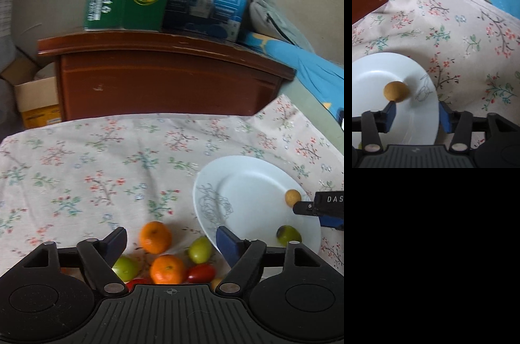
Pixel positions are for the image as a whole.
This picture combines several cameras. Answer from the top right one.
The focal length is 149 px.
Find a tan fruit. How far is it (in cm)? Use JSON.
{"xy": [396, 91], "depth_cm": 17.1}
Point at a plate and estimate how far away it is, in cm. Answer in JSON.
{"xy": [362, 87], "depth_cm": 21.9}
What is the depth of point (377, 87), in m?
0.209
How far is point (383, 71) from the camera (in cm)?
21.6
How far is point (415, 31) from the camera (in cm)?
25.6
